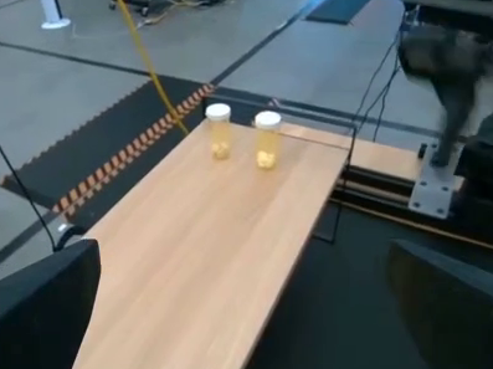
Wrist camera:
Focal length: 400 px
What lateral offset separates the yellow bottle seen at column 267, row 119 from the gripper's fingertips, in mm? Just the number. Positive means right. 58
What's the along-axis gap between the gripper tips and the white cap seen at column 217, row 111, in mm? Just the number. 356
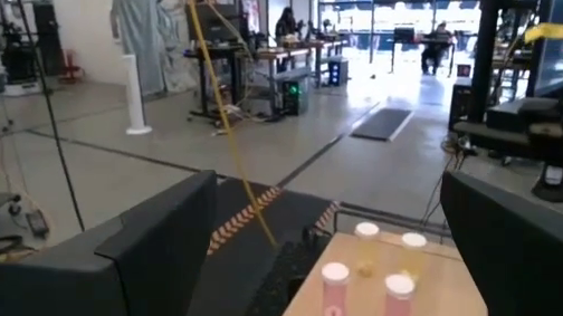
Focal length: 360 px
What lateral offset separates the round white cap seen at column 365, row 229 from the gripper's fingertips, in mm? Just the number. Positive means right. 75
What's the along-axis gap between the gripper tips and the round white cap seen at column 365, row 229, in mm? Just the number. 268
